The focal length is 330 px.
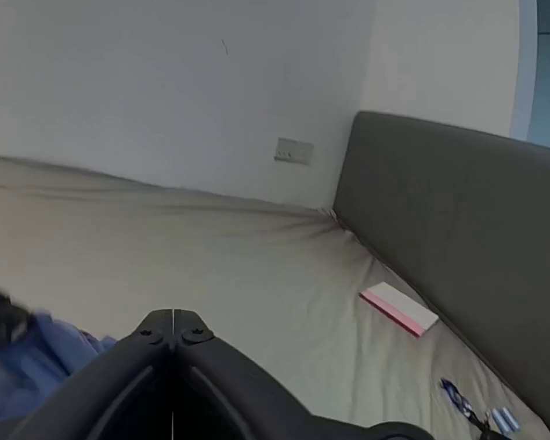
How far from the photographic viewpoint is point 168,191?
4.295 feet

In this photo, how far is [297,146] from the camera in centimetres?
149.2

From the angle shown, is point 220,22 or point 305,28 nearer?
point 220,22

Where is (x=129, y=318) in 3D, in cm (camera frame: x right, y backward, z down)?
(-26.6, -57.2, 19.8)

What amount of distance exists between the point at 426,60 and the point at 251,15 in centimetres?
73.8

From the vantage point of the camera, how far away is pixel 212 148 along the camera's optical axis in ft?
4.539

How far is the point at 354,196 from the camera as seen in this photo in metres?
1.418

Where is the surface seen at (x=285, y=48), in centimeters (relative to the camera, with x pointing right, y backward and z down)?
(8.1, -131.5, -73.2)

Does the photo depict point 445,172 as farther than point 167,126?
No

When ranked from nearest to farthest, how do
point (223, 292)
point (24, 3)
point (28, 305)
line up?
point (28, 305) → point (223, 292) → point (24, 3)

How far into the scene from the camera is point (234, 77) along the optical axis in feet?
4.259

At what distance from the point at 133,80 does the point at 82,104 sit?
0.809 ft

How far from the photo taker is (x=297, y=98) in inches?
55.51

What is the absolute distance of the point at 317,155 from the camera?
60.40 inches

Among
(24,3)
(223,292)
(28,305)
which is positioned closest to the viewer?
(28,305)

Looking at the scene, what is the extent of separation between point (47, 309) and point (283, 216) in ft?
3.369

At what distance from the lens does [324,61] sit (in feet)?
4.538

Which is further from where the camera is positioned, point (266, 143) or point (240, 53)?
point (266, 143)

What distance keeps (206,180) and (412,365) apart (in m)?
1.100

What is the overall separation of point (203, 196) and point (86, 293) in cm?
83.2

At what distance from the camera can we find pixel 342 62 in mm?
1410

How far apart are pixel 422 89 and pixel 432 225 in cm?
51.3

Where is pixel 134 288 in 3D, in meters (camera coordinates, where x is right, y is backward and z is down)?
(-0.295, -0.663, 0.157)
